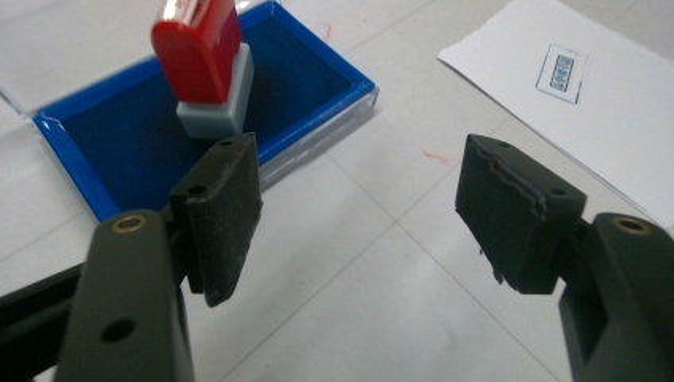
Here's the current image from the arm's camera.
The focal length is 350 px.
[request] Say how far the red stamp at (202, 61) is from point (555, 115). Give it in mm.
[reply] 182 mm
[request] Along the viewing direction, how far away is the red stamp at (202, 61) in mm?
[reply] 122 mm
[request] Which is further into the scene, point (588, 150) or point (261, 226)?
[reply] Point (588, 150)
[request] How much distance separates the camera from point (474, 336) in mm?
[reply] 135 mm
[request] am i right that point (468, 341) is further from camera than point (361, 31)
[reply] No
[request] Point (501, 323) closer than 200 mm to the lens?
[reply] Yes
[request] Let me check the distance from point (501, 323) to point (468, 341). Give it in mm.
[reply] 16 mm
